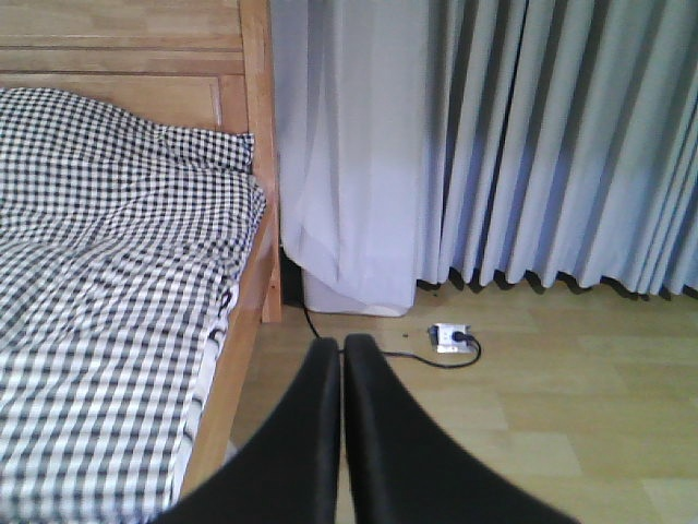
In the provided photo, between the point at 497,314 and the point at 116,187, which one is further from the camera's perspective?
the point at 497,314

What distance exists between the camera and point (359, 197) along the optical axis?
4.884 feet

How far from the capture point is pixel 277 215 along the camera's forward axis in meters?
1.468

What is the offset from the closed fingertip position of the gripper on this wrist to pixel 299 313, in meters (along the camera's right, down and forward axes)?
(-0.118, 0.206, 1.575)

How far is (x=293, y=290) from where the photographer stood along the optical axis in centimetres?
174.4

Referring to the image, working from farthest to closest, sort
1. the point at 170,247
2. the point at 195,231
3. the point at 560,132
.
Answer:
1. the point at 560,132
2. the point at 195,231
3. the point at 170,247

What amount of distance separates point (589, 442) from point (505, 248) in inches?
26.24

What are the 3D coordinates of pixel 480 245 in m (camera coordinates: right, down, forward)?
(0.460, 0.020, 1.730)

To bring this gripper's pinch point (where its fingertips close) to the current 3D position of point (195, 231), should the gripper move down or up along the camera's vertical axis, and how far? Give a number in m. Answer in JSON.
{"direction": "up", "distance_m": 0.043}

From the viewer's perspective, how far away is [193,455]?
0.721 meters

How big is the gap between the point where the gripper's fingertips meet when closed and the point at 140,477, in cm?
54.3

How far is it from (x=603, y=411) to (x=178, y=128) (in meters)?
1.263

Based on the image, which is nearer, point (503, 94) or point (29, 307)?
point (29, 307)

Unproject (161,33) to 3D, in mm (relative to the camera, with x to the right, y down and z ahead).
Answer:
(-407, -479, 1265)

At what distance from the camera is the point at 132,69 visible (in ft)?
4.261

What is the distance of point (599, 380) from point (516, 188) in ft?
1.946

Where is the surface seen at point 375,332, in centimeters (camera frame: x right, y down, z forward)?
(11.5, 27.8, 159.9)

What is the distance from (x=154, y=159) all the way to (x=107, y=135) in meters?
0.111

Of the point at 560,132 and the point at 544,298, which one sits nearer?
the point at 560,132

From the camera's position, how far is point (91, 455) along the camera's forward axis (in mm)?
574

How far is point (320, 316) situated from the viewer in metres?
1.690

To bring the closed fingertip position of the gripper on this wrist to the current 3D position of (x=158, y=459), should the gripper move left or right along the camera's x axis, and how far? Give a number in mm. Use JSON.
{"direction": "left", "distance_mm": 195}

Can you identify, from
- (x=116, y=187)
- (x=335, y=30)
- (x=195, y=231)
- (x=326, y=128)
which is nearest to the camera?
(x=195, y=231)

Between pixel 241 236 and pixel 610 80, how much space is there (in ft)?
3.648

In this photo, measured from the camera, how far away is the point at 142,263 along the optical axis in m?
0.902

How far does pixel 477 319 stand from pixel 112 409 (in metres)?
1.265

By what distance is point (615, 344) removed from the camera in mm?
1585
